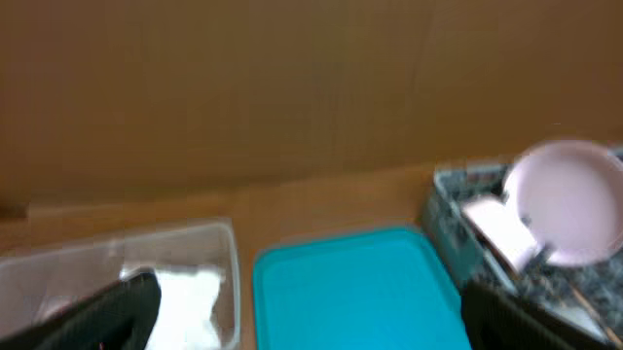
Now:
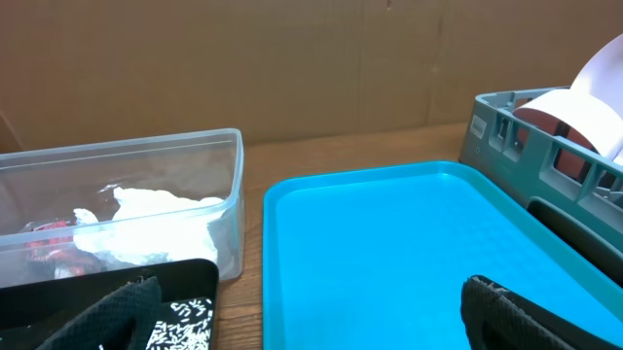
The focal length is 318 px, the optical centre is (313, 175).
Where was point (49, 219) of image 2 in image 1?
[61, 292]
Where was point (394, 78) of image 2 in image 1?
[367, 132]
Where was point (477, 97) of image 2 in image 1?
[436, 178]
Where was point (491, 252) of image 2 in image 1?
[426, 334]
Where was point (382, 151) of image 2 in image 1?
[352, 203]
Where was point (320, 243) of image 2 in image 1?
[300, 323]
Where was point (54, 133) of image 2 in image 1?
[39, 183]
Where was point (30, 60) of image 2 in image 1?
[7, 127]
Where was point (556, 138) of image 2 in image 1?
[484, 254]
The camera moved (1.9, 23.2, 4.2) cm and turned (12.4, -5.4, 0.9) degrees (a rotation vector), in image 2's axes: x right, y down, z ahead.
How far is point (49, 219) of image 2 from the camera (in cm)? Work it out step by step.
Same point in image 1: (61, 292)
Lens distortion: small
Without the rotation = (61, 292) rotated by (-12.4, 5.4, -0.9) degrees = (85, 370)
Disparity in y = 370 − 219 = 151 px
Pixels from centre = 370 − 175 = 195 px
Depth = (focal length × move down − pixels from centre × move ahead) ÷ disparity = (318 × 23.2 − 195 × 4.2) ÷ 151 = (7377.6 − 819) ÷ 151 = 6558.6 ÷ 151 = 43.4 cm
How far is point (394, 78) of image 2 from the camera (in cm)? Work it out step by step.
Same point in image 1: (367, 132)
Lens distortion: small
Without the rotation = (367, 132) rotated by (-12.4, 5.4, -0.9) degrees = (398, 200)
Disparity in y = 200 − 78 = 122 px
Pixels from centre = 200 − 175 = 25 px
Depth = (focal length × move down − pixels from centre × move ahead) ÷ disparity = (318 × 23.2 − 25 × 4.2) ÷ 122 = (7377.6 − 105) ÷ 122 = 7272.6 ÷ 122 = 59.6 cm
